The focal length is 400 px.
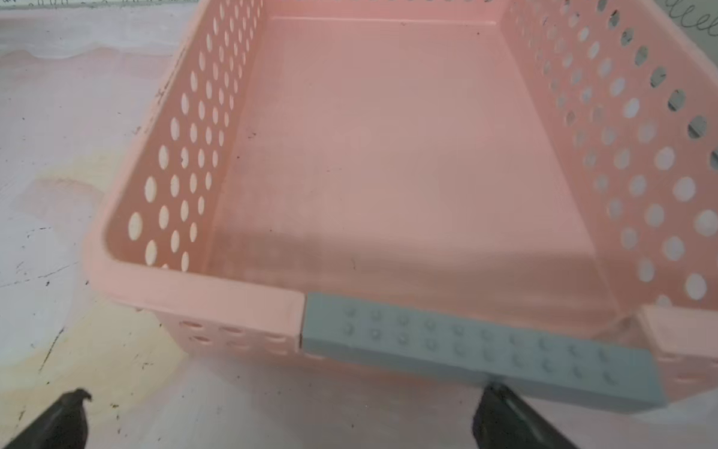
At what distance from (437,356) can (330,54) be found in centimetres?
24.7

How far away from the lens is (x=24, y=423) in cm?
14.6

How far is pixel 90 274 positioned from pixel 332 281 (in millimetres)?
113

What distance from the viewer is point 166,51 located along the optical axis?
289 mm

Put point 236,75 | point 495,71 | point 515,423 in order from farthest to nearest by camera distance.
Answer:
point 495,71, point 236,75, point 515,423

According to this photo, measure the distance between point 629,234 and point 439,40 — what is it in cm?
18.6

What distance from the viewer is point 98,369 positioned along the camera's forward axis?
0.529 feet

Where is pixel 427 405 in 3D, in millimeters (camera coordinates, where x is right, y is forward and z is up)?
(25, 176, -66)

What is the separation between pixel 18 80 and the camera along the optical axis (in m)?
0.253

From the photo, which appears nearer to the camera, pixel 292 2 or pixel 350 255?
pixel 350 255

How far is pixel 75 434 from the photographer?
0.278 feet

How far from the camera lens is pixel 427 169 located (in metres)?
0.241

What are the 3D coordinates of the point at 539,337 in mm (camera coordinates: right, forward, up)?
(40, 105, -23)

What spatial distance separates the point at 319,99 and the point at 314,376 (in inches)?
6.51

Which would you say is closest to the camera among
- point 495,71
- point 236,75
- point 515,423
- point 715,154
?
point 515,423

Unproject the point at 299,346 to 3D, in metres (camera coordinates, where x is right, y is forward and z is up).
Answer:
(-0.016, 0.107, -0.029)

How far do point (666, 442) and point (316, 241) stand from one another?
149 mm

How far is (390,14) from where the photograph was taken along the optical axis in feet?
1.064

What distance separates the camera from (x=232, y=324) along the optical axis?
0.323ft

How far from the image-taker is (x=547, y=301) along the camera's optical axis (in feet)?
0.668

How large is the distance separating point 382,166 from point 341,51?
113mm

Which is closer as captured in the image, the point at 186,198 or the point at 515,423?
the point at 515,423

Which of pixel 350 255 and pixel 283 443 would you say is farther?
pixel 350 255
